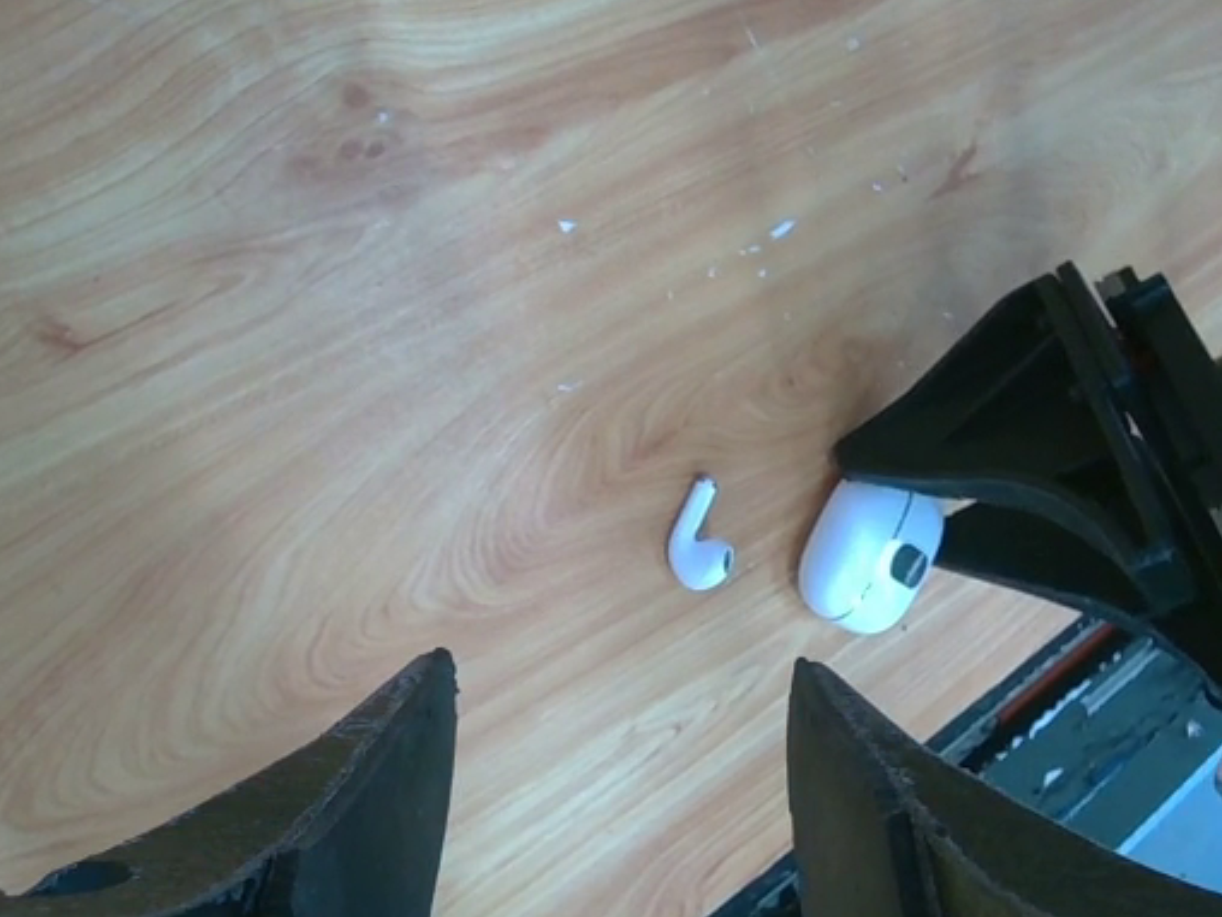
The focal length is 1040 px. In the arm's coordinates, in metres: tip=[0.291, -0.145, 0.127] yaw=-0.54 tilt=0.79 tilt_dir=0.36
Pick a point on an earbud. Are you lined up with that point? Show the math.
Earbud: pixel (698, 557)
Spot straight below the gripper: (350, 498)
Offset right in the image ≈ 0.098 m
Offset up in the image ≈ -0.027 m
Image right, in the arm's axes = (cos(yaw), sin(yaw)) = (cos(-0.54), sin(-0.54)) = (0.858, -0.514)
Image up, in the arm's axes = (-sin(yaw), cos(yaw)) = (0.514, 0.858)
Move = offset right × image right + offset up × image up = 0.098 × (0.858, -0.514) + (-0.027) × (0.514, 0.858) = (0.070, -0.074) m
New position = tip + move = (0.291, -0.145) + (0.070, -0.074) = (0.361, -0.219) m
Distance to move = √(0.070² + (-0.074)²) = 0.102 m
Lined up (within 0.02 m)? 0.102 ≥ 0.02, so no
